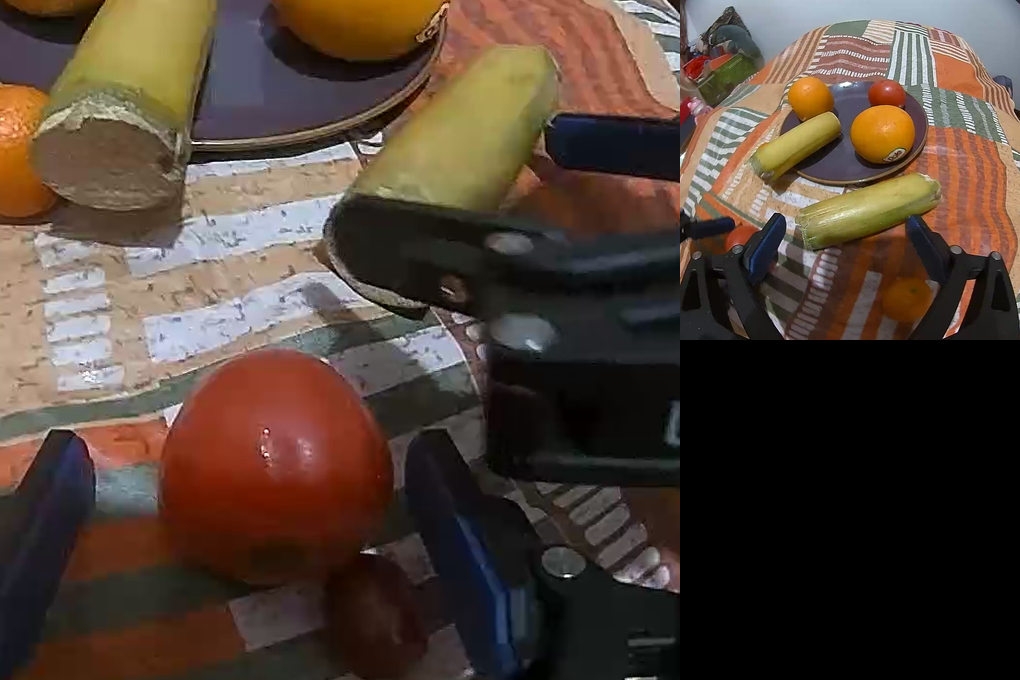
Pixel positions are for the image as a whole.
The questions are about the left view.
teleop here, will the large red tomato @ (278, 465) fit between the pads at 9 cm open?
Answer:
yes
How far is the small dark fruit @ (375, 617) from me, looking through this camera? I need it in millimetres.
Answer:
101 mm
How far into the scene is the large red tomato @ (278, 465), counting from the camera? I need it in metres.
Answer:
0.096 m
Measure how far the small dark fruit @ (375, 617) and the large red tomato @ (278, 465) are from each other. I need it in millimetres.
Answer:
39 mm
